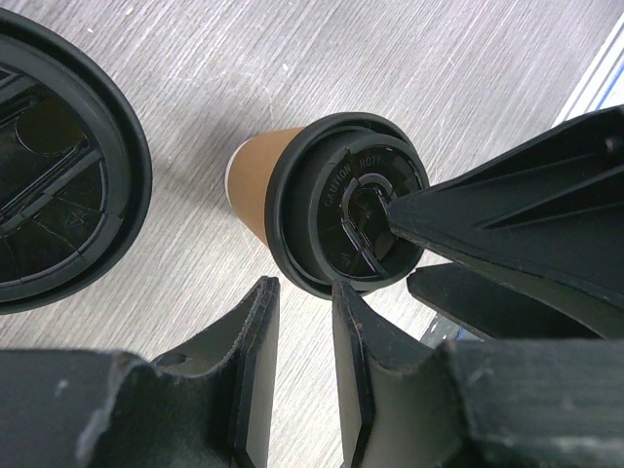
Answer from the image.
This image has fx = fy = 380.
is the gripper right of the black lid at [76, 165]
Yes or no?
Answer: Yes
